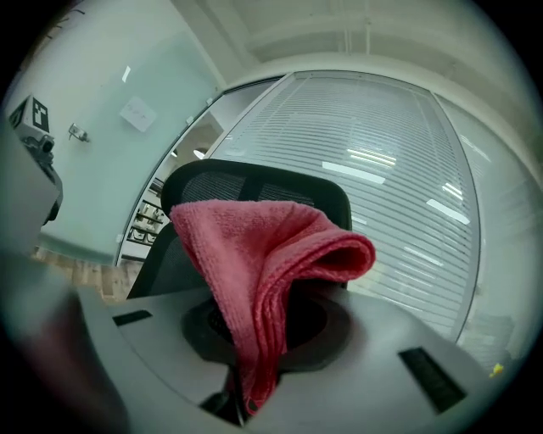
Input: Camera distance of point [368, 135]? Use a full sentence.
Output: Seen from the camera, point [368, 135] lies at a depth of 35.8 cm.
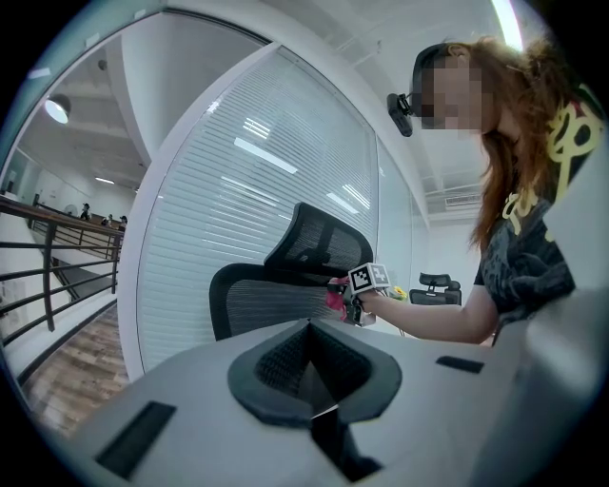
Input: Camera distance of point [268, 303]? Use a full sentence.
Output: Seen from the camera, point [268, 303] lies at a depth of 36.0 cm.
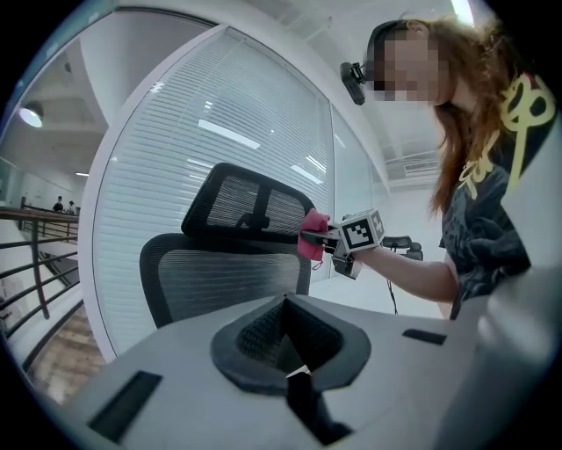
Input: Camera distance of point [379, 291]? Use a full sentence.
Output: Seen from the camera, point [379, 291] lies at a depth of 55.7 cm.
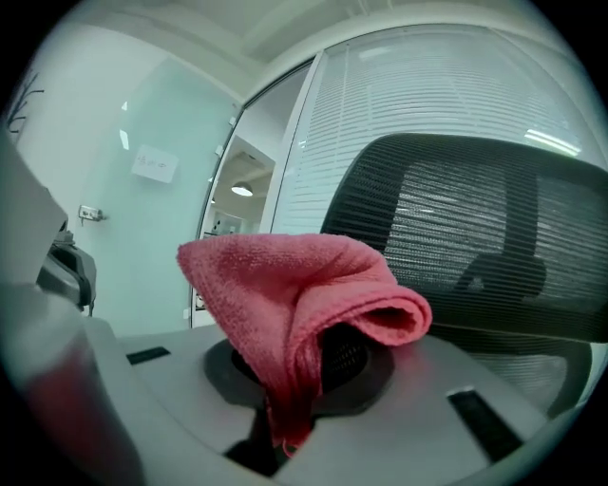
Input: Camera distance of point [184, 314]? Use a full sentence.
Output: Seen from the camera, point [184, 314] lies at a depth of 91.0 cm.
